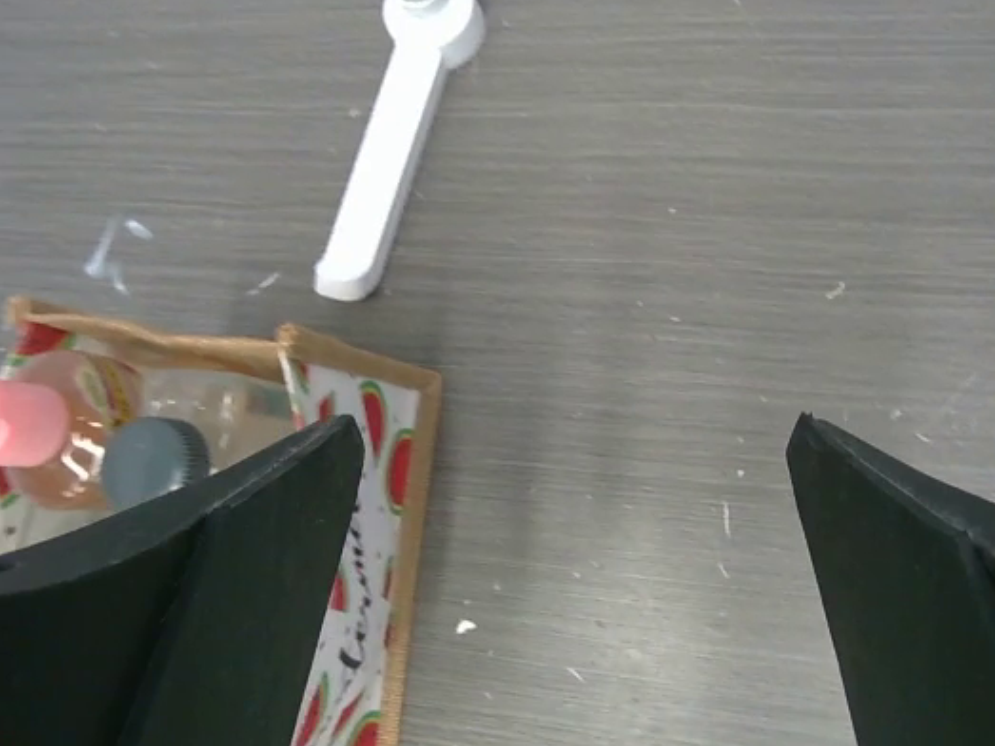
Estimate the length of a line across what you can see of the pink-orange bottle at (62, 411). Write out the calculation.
Physical size ≈ 6.1 cm
Edge pixels: (62, 351), (62, 509)
Apparent size = 509 - 351 = 158 px
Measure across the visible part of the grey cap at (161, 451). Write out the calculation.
Physical size ≈ 3.6 cm
Edge pixels: (101, 475), (203, 436)
Apparent size = √((203 - 101)² + (475 - 436)²) = 109 px
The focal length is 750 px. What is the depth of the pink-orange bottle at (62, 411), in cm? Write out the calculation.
Distance = focal length × physical size / apparent size = 750 × 6.1 / 158 = 29.0 cm
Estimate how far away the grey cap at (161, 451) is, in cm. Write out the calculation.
Distance = focal length × physical size / apparent size = 750 × 3.6 / 109 = 24.8 cm
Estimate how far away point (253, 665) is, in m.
0.10
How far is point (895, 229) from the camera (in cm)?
41.0
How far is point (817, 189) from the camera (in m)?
0.42
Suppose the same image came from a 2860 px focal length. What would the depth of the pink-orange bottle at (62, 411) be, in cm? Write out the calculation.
Distance = focal length × physical size / apparent size = 2860 × 6.1 / 158 = 110.4 cm
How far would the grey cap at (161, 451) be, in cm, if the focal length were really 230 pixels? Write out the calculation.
Distance = focal length × physical size / apparent size = 230 × 3.6 / 109 = 7.6 cm
